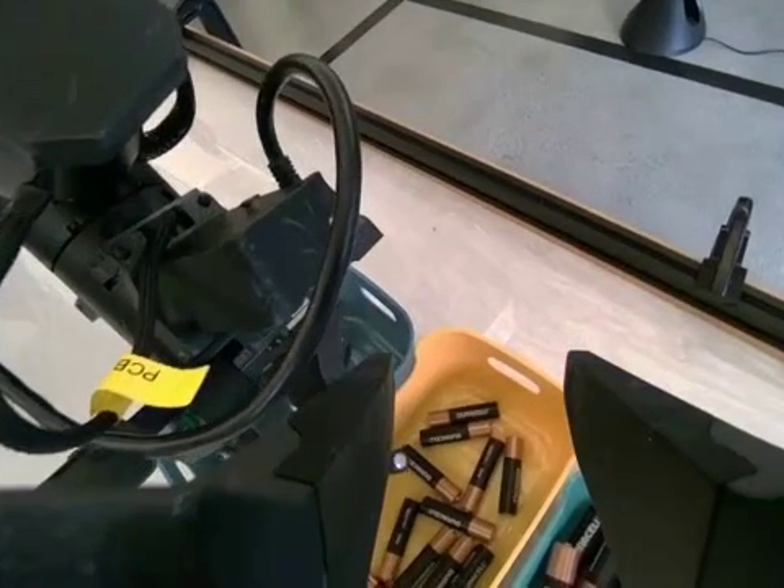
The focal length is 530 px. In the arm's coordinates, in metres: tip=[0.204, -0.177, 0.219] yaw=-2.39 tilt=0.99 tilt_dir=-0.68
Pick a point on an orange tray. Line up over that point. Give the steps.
Orange tray: at (471, 373)
Where the gripper would land: (527, 533)
Error right in the image ≈ -0.025 m
Error up in the image ≈ 0.097 m
Image right, in the arm's axes = (cos(yaw), sin(yaw)) = (cos(-2.39), sin(-2.39)) = (-0.731, -0.683)
Image up, in the arm's axes = (-sin(yaw), cos(yaw)) = (0.683, -0.731)
Move = error right × image right + error up × image up = -0.025 × (-0.731, -0.683) + 0.097 × (0.683, -0.731) = (0.085, -0.054) m
New position = tip + move = (0.204, -0.177) + (0.085, -0.054) = (0.289, -0.231) m
Distance to move = √(0.085² + (-0.054)²) = 0.101 m
Lined up already (within 0.02 m)? 0.101 ≥ 0.02, so no
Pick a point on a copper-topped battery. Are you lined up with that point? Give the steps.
Copper-topped battery: at (471, 414)
Where the gripper would land: (527, 533)
Error right in the image ≈ -0.028 m
Error up in the image ≈ 0.075 m
Image right, in the arm's axes = (cos(yaw), sin(yaw)) = (cos(-2.39), sin(-2.39)) = (-0.731, -0.683)
Image up, in the arm's axes = (-sin(yaw), cos(yaw)) = (0.683, -0.731)
Move = error right × image right + error up × image up = -0.028 × (-0.731, -0.683) + 0.075 × (0.683, -0.731) = (0.072, -0.036) m
New position = tip + move = (0.204, -0.177) + (0.072, -0.036) = (0.276, -0.213) m
Distance to move = √(0.072² + (-0.036)²) = 0.080 m
Lined up (within 0.02 m)? 0.080 ≥ 0.02, so no
